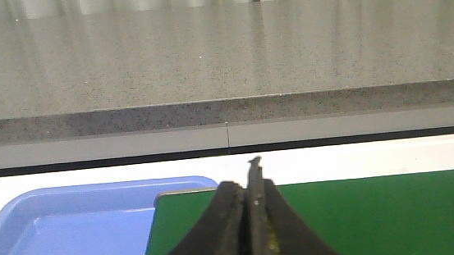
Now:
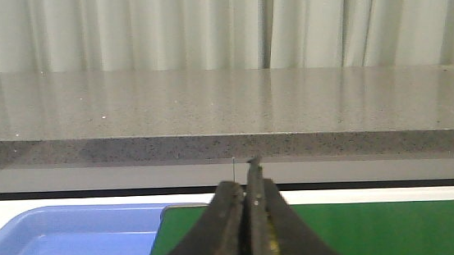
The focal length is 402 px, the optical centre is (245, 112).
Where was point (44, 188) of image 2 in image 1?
[34, 163]
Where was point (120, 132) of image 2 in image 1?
[105, 102]
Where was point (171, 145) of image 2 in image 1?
[160, 114]
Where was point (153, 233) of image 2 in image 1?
[150, 210]
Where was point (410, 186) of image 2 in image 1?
[408, 137]
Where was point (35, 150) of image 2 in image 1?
[18, 128]
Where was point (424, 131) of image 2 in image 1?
[424, 83]
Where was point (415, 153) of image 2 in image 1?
[415, 105]
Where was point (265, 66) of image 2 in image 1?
out of view
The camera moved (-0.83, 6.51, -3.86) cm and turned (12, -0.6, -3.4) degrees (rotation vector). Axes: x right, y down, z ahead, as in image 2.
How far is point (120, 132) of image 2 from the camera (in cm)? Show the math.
Match in image 1: (105, 102)
Lens distortion: small
With the camera's turn undone = (105, 102) rotated by (-12, 0.6, 3.4) degrees = (106, 179)
Parallax in y = 179 − 132 = 47 px
Pixels from centre = 179 − 112 = 67 px
Depth = (focal length × move down − pixels from centre × move ahead) ÷ parallax = (402 × 6.51 − 67 × (-3.86)) ÷ 47 = (2617.02 − (-258.62)) ÷ 47 = 2875.64 ÷ 47 = 61.2 cm
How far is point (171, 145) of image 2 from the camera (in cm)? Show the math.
Match in image 1: (160, 114)
Lens distortion: small
With the camera's turn undone = (160, 114) rotated by (-12, 0.6, 3.4) degrees = (160, 194)
Parallax in y = 194 − 145 = 49 px
Pixels from centre = 194 − 112 = 82 px
Depth = (focal length × move down − pixels from centre × move ahead) ÷ parallax = (402 × 6.51 − 82 × (-3.86)) ÷ 49 = (2617.02 − (-316.52)) ÷ 49 = 2933.54 ÷ 49 = 59.9 cm
